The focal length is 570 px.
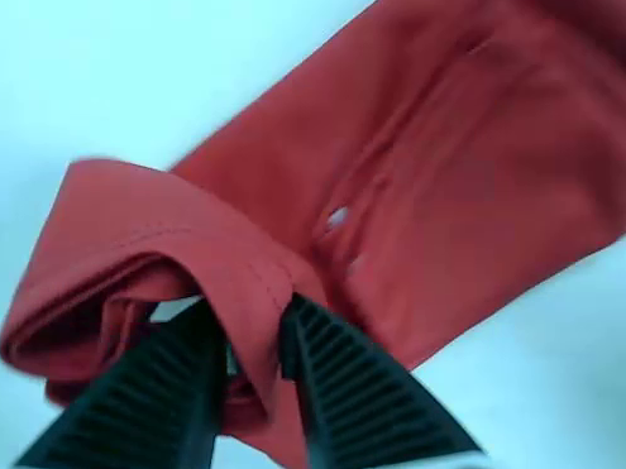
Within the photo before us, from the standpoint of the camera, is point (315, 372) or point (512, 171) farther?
point (512, 171)

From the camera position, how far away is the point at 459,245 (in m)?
0.23

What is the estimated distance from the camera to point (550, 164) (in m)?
0.22

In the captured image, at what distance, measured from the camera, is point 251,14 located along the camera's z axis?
0.23 meters

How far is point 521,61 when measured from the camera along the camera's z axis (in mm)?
216

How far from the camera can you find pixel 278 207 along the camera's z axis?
0.751 ft

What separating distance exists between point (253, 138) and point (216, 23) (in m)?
0.05

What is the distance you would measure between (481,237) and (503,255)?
1.2 centimetres

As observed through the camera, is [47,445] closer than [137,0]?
Yes

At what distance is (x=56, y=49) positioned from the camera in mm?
238

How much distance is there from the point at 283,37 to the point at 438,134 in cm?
7.3

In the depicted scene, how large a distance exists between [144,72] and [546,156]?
0.541ft

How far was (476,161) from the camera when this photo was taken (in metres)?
0.22

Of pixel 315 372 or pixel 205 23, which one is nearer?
pixel 315 372

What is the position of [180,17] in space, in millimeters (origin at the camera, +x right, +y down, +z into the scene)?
(-54, -89, 231)

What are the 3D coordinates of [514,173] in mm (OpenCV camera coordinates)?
(77, -23, 223)

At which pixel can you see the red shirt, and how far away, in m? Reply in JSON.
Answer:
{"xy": [444, 183], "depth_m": 0.227}

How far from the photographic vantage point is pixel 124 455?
0.08 m
